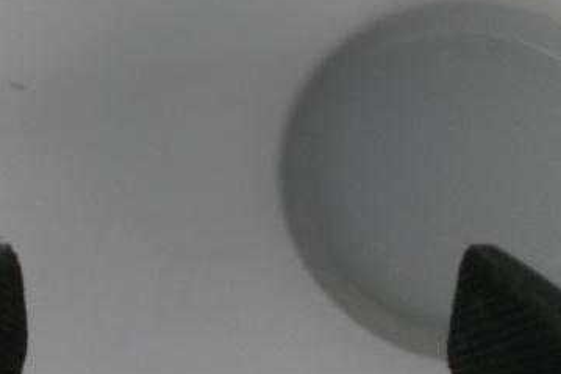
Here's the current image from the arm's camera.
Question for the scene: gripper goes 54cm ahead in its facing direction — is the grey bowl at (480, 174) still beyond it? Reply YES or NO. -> NO
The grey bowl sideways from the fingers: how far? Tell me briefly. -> Looks like 13.6cm to the right.
